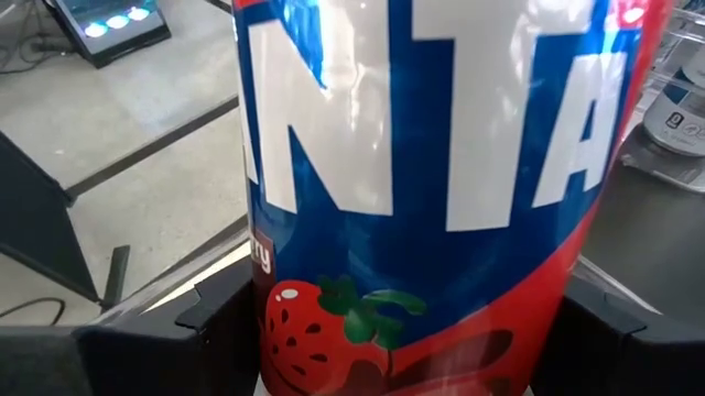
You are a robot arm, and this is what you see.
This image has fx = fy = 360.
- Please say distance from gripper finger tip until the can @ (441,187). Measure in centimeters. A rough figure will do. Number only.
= 6
